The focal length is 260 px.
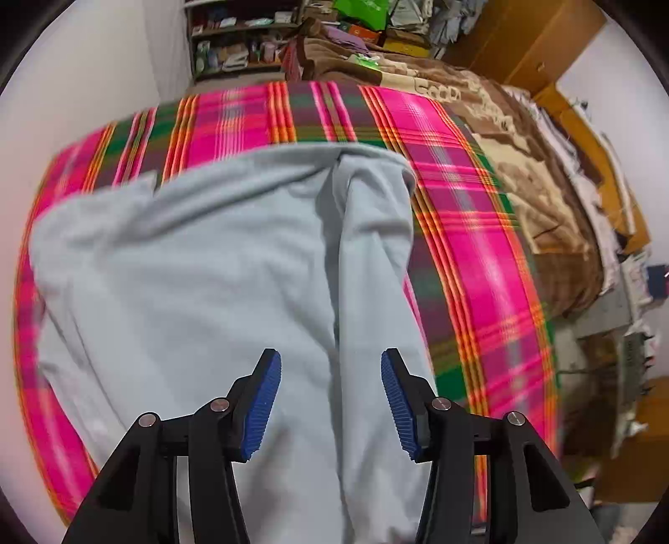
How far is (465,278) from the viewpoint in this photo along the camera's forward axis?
260mm

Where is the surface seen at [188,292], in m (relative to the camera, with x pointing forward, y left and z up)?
(0.193, 0.122, -0.004)

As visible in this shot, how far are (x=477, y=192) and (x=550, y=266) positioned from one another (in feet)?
2.368

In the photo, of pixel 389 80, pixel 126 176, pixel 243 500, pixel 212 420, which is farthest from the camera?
pixel 389 80

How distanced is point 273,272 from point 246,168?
10.9cm

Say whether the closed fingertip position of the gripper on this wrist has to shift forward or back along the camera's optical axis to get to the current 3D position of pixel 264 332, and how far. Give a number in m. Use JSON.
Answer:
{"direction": "forward", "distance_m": 0.067}

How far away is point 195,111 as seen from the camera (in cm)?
25.5

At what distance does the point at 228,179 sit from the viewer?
0.715 ft

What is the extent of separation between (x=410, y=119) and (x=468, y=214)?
17.5 centimetres

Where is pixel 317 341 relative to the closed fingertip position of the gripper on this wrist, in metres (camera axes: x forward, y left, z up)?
(0.073, 0.012, -0.007)

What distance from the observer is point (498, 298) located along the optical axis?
0.865 ft

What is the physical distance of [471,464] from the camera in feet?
0.162

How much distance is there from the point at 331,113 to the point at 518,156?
3.784 ft

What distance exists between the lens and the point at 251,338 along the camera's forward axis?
19.4 cm

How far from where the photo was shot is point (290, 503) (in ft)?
0.517

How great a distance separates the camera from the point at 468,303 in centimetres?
25.2

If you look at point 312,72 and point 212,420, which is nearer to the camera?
point 212,420

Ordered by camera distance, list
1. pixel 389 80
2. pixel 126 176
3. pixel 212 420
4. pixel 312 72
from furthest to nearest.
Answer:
1. pixel 389 80
2. pixel 312 72
3. pixel 126 176
4. pixel 212 420

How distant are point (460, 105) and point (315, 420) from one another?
4.538 feet

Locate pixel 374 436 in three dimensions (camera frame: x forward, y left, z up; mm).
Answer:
(188, -34, -123)

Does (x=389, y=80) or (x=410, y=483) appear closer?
(x=410, y=483)

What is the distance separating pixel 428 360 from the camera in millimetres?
225

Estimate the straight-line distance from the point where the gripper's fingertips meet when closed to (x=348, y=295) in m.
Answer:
0.092

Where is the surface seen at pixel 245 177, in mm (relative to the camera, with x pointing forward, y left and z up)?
(223, 85, 107)

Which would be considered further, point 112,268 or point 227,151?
point 227,151

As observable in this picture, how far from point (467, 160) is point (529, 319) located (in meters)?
0.251

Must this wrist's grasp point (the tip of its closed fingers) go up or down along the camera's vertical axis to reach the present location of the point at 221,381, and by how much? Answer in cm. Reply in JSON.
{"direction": "down", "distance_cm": 3.8}
